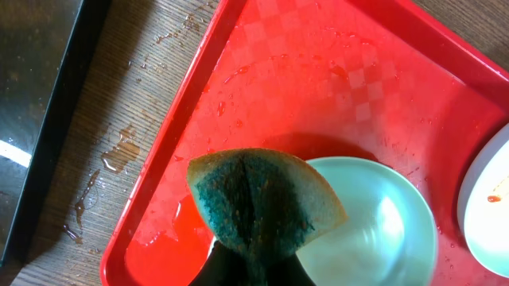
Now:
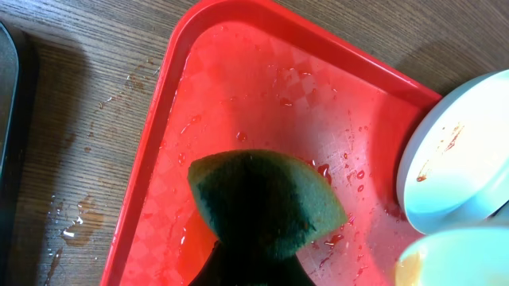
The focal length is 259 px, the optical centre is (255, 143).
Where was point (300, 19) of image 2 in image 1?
out of view
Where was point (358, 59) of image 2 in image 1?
[433, 34]
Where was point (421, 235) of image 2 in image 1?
[486, 272]
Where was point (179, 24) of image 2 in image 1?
out of view
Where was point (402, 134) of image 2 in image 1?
[475, 139]
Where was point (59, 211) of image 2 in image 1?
[103, 134]
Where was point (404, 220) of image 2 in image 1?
[462, 247]
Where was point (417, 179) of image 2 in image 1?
[489, 199]
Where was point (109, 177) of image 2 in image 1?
[151, 112]
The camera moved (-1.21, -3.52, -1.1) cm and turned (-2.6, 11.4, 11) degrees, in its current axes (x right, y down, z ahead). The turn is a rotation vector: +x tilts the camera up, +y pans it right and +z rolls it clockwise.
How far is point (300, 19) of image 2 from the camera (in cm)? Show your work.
In image 1: out of view, so can't triangulate
Depth ≈ 17.1 cm
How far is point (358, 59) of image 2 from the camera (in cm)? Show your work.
In image 1: (433, 34)
Lens distortion: small
With the camera's turn undone = (433, 34) rotated by (2.6, -11.4, -11) degrees = (346, 6)
Parallax in y = 6 − 59 = -53 px
Pixels from centre = 6 − 143 = -137 px
Depth = (focal length × move down − pixels from centre × move ahead) ÷ parallax = (259 × (-3.52) − (-137) × (-1.1)) ÷ (-53) = (-911.68 − 150.7) ÷ (-53) = -1062.38 ÷ (-53) = 20.0 cm
